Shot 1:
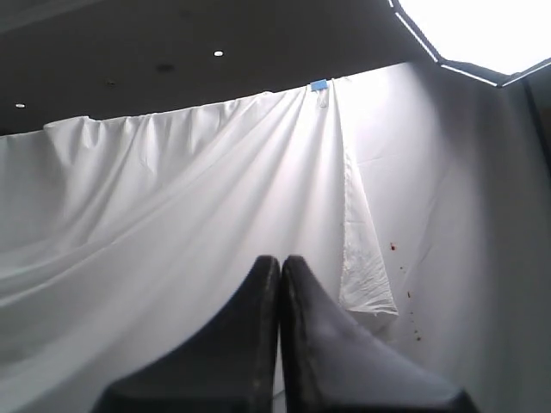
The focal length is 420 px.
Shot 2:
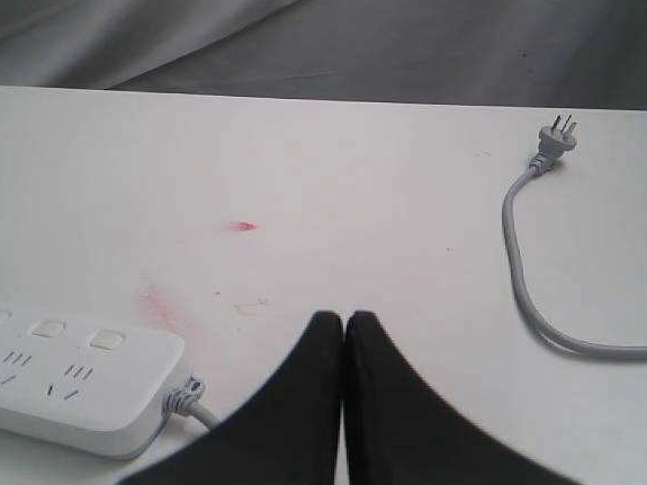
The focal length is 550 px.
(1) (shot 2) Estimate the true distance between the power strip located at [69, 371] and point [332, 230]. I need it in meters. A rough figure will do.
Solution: around 0.2 metres
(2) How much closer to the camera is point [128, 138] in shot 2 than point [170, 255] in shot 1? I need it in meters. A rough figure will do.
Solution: 0.6 metres
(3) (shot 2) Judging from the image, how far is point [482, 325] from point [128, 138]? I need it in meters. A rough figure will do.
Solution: around 0.5 metres
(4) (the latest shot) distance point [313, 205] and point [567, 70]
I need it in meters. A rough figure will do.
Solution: around 0.9 metres
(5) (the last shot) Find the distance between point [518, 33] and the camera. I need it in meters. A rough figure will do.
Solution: around 1.1 metres
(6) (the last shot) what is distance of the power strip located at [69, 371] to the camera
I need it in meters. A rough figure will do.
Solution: around 0.3 metres
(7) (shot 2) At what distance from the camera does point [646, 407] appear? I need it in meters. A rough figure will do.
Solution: around 0.3 metres
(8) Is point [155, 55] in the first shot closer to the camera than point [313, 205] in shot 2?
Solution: no
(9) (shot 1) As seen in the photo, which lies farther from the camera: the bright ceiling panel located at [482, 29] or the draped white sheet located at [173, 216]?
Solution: the draped white sheet
